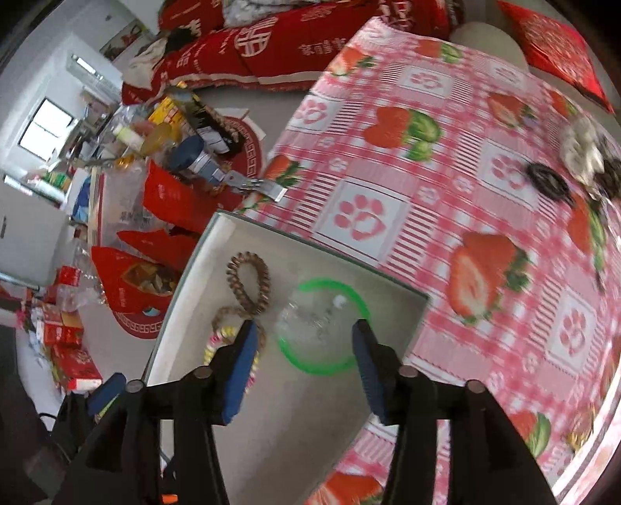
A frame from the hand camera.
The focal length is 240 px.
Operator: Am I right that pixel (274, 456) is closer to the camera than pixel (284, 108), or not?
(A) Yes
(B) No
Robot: (A) Yes
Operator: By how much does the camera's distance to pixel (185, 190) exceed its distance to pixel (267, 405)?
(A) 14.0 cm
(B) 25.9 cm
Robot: (B) 25.9 cm
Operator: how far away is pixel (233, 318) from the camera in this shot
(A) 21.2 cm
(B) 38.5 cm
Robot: (A) 21.2 cm
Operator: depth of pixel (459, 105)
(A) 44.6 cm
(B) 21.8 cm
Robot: (B) 21.8 cm
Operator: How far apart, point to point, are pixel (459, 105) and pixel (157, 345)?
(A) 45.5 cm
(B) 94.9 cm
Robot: (A) 45.5 cm
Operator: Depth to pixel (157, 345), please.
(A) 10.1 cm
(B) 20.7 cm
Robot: (B) 20.7 cm
